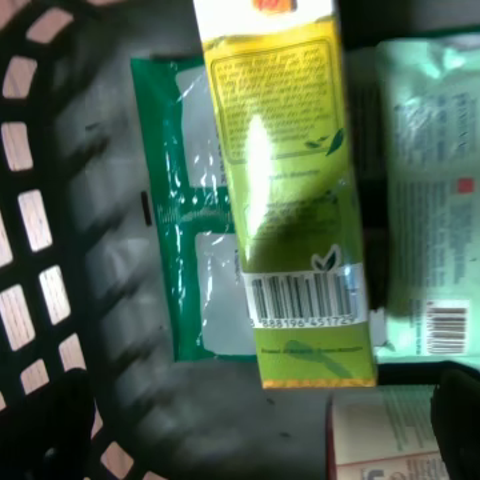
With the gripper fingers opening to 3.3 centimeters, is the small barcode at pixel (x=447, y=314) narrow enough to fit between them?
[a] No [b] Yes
[b] Yes
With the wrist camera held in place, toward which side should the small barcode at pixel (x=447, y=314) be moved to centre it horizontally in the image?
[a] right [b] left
[b] left
